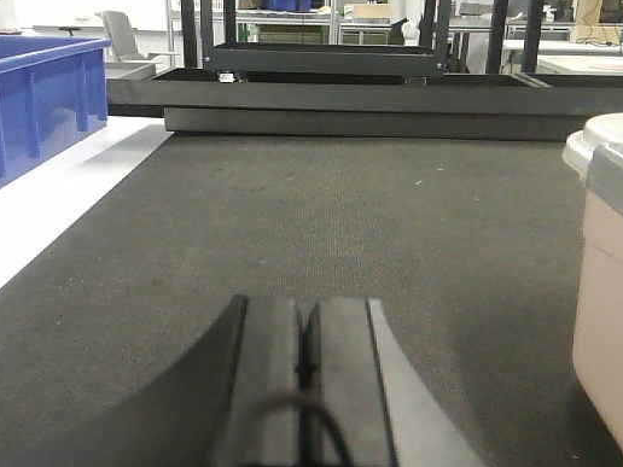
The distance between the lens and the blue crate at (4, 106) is 746 mm.
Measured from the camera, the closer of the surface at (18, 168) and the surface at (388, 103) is the surface at (18, 168).
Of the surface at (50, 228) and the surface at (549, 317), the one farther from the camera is the surface at (50, 228).
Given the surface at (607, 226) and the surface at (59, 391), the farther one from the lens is the surface at (59, 391).
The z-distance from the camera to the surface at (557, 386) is 365 mm.
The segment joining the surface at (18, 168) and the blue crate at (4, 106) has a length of 83 mm.
